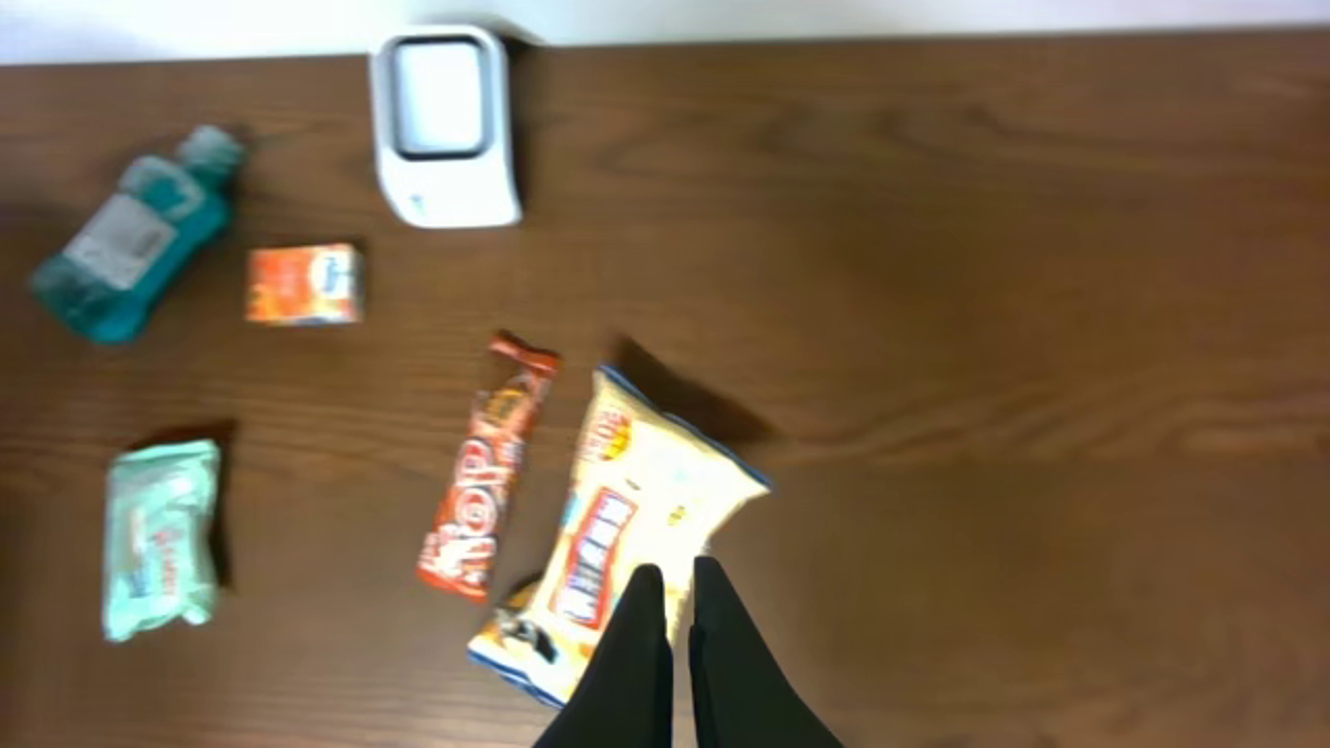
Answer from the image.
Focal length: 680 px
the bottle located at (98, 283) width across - 69 mm
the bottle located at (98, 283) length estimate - 176 mm
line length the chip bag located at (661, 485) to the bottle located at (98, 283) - 434 mm
